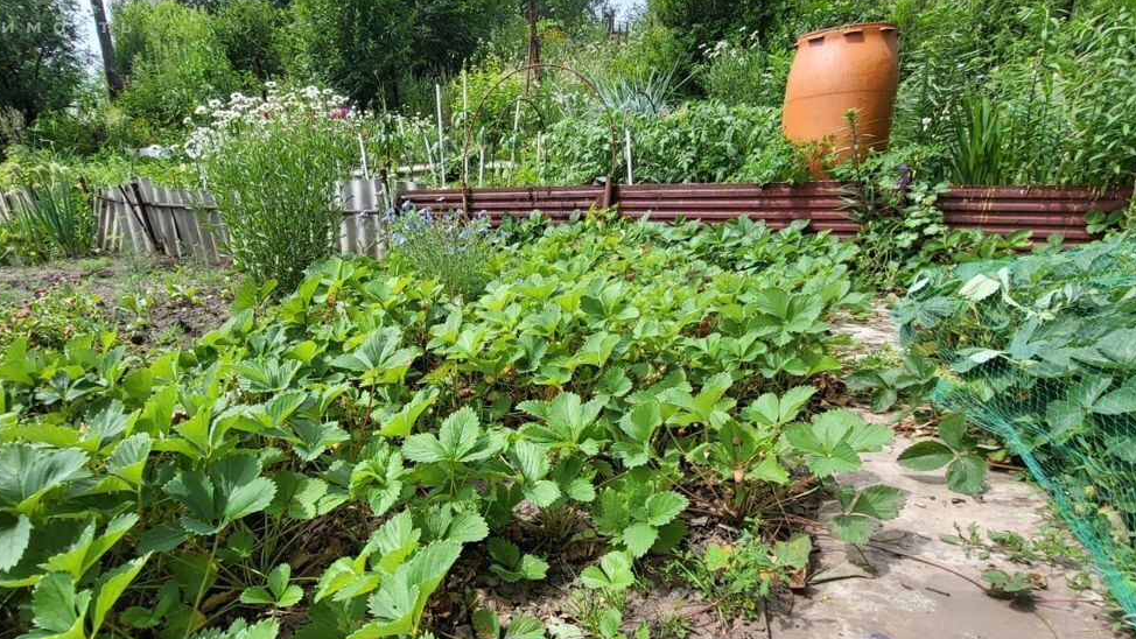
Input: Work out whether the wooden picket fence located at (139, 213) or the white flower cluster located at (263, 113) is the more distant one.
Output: The wooden picket fence, it's more distant.
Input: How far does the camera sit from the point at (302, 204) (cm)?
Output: Around 290 cm.
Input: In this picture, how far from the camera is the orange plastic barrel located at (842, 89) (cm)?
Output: Roughly 314 cm from the viewpoint.
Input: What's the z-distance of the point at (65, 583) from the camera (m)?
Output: Approximately 1.19 m.
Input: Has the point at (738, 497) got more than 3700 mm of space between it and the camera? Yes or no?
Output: no
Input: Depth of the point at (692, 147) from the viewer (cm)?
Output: It's 360 cm away.
